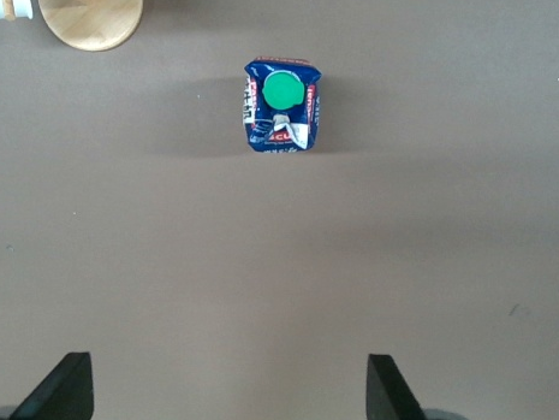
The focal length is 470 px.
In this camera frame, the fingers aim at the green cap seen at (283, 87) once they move up.
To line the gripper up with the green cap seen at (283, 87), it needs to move 31 mm right.
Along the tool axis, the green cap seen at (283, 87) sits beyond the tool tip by 248 mm.
